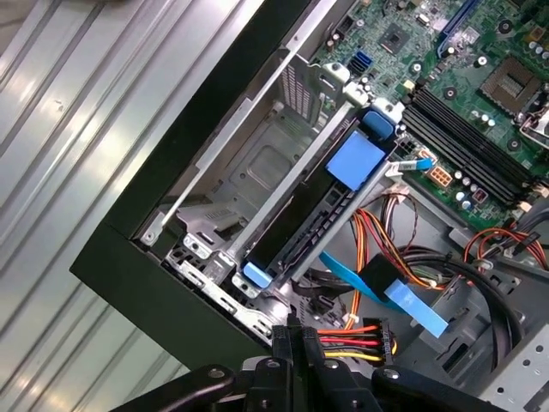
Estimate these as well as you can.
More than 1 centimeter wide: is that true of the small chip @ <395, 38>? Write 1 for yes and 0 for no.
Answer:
1
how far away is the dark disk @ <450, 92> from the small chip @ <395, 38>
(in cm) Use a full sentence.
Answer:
From the small chip @ <395, 38> to the dark disk @ <450, 92> it is 7.1 centimeters.
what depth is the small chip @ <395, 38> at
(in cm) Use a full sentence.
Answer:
In camera coordinates, the small chip @ <395, 38> has a depth of 30.7 centimeters.
